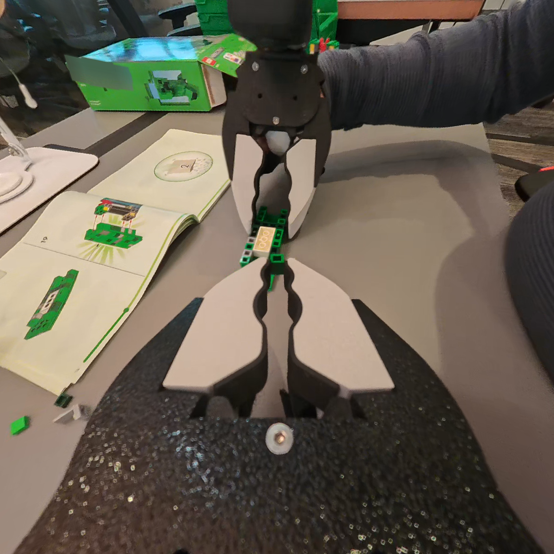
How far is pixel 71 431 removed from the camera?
0.507ft

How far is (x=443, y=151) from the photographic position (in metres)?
0.337

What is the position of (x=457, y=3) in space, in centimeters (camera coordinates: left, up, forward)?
(-43.1, 65.1, 55.4)

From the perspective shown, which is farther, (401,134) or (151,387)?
(401,134)

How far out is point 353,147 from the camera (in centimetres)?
35.6

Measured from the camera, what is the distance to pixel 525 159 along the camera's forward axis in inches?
58.50

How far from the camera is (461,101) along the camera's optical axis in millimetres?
265

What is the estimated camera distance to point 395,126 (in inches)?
15.30

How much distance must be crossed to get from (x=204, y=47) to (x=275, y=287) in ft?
1.717

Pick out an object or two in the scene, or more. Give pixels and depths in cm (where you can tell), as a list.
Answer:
- open instruction booklet (120,239): 24.1 cm
- green set box (150,81): 42.9 cm
- small green hollow brick (277,258)
- assembly (263,243): 22.4 cm

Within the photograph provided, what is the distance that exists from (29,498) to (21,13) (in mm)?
3918

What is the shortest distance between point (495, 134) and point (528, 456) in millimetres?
2431

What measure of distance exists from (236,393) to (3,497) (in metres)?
0.189

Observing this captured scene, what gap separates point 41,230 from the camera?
26.0 centimetres

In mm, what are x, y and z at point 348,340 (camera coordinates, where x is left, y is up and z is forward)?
(-24, -21, 77)

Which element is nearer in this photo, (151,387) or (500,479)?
(151,387)

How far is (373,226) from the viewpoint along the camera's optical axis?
0.255 m

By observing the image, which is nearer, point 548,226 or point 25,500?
point 25,500
